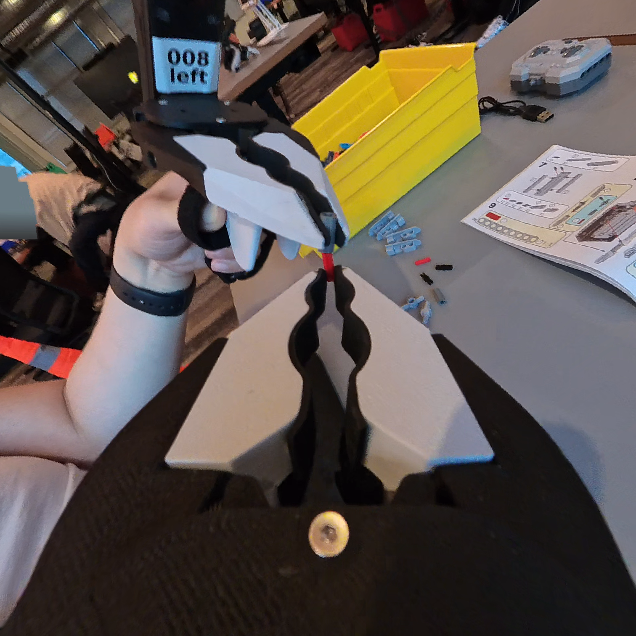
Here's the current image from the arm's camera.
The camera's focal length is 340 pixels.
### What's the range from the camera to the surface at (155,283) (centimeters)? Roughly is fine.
26 centimeters.

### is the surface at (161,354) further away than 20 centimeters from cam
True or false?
True.

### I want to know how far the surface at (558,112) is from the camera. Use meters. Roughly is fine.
0.36 meters.

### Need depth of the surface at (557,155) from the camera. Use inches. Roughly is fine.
13 inches.

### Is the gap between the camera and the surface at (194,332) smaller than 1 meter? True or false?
False.

